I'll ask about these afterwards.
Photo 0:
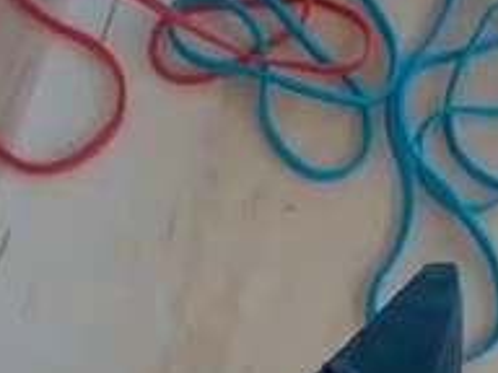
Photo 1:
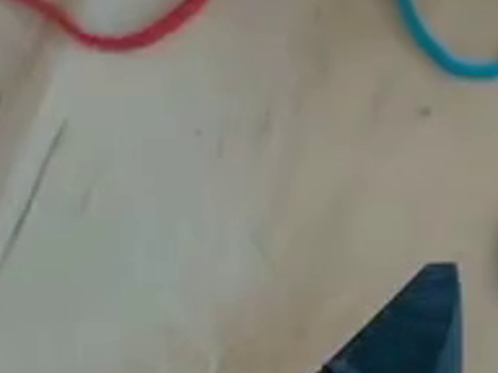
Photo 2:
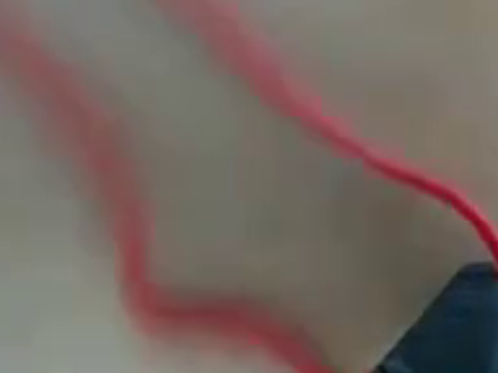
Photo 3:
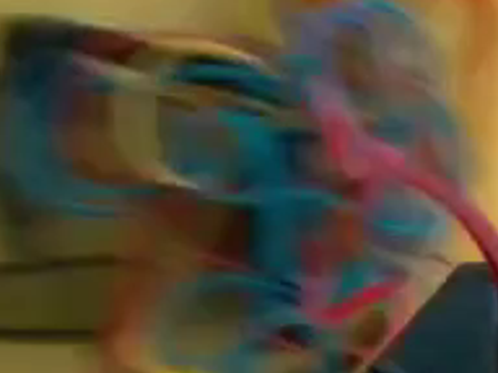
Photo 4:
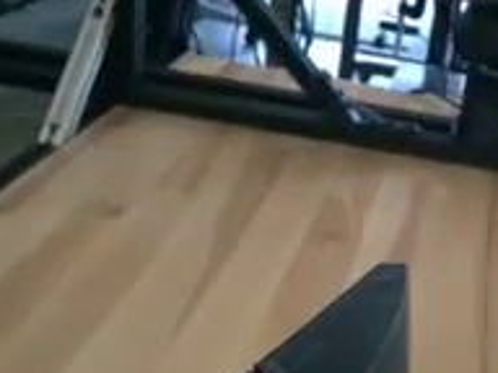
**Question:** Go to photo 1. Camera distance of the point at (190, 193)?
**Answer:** about 15.9 cm

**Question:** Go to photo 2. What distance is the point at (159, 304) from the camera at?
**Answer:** about 10.7 cm

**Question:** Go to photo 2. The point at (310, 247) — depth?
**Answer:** about 10.5 cm

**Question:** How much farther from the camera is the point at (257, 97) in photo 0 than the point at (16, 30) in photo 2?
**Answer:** 13.3 cm

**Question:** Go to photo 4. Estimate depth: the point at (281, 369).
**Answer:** about 7.6 cm

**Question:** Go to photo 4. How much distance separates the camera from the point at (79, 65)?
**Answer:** about 80.4 cm

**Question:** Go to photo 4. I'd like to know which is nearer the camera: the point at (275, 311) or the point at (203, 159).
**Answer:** the point at (275, 311)

